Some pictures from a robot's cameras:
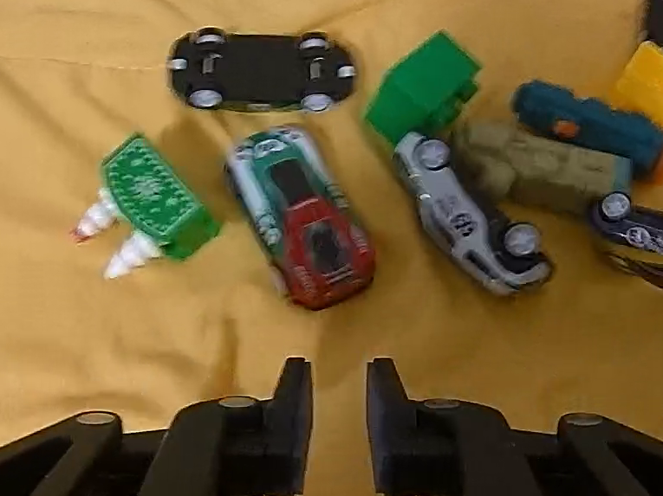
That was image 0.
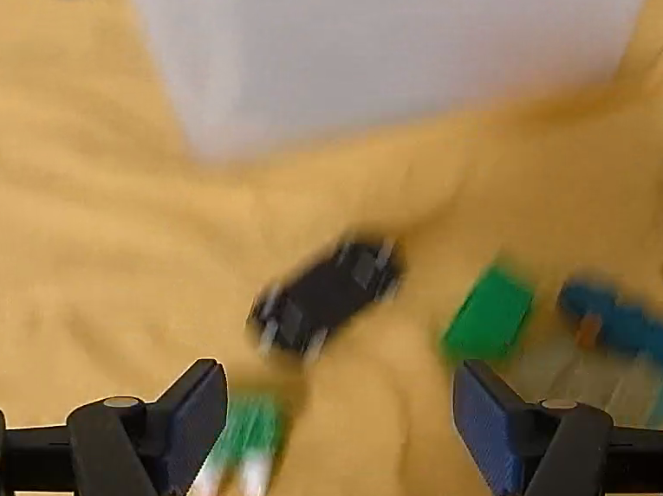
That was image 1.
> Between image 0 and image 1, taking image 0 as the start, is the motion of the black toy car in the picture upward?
no
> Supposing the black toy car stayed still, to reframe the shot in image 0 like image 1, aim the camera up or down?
up
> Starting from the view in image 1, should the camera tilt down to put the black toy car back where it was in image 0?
yes
